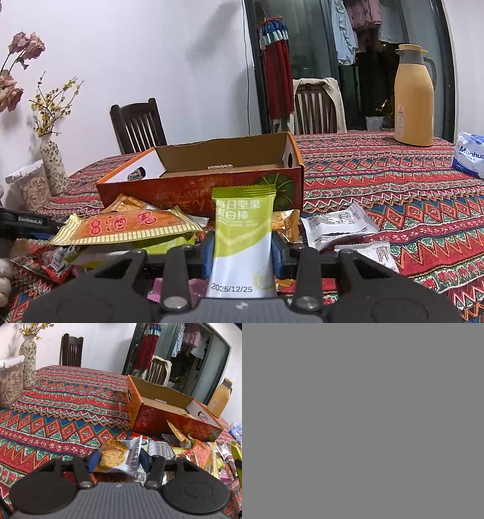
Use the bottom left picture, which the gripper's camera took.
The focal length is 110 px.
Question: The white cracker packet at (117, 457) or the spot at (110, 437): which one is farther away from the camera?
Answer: the spot at (110, 437)

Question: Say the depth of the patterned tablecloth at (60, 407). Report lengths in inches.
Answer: 9.7 in

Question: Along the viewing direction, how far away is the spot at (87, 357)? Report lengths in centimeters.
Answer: 134.6 cm

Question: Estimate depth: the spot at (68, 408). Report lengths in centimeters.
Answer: 25.2 cm

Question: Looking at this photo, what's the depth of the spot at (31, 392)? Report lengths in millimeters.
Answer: 261 mm

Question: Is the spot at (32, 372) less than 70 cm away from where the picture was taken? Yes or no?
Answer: yes

